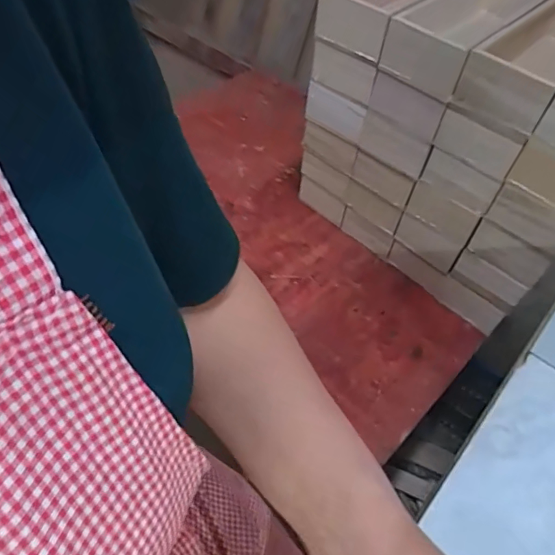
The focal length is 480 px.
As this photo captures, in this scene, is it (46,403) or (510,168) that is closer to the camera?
(46,403)

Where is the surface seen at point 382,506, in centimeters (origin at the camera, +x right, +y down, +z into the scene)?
(5.0, 10.8, 22.6)

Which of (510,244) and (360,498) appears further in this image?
(510,244)

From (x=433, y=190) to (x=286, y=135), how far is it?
49.5cm

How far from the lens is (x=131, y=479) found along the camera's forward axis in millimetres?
170

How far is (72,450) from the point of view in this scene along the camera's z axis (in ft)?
0.503

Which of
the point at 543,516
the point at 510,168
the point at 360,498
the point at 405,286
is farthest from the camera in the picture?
the point at 405,286

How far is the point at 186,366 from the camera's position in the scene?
0.734 feet

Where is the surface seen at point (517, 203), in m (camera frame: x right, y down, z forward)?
(0.296, -0.091, 0.587)

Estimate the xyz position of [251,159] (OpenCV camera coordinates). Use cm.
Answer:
(-5.3, -24.9, 101.8)

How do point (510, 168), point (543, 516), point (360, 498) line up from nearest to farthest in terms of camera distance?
point (360, 498) < point (543, 516) < point (510, 168)

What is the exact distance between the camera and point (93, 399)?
15.9cm

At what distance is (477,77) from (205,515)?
51.6cm

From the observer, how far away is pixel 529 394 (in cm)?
41.6

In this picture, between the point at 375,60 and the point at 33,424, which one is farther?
the point at 375,60

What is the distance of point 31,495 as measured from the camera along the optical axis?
0.463 ft

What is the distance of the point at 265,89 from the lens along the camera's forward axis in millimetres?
1147

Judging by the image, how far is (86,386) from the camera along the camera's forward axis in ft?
0.515

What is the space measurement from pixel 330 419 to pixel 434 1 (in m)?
0.585

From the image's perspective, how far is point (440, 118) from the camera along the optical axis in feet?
1.944

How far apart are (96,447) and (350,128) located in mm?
629

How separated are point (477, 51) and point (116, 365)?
0.520 meters

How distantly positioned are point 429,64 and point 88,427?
1.800ft
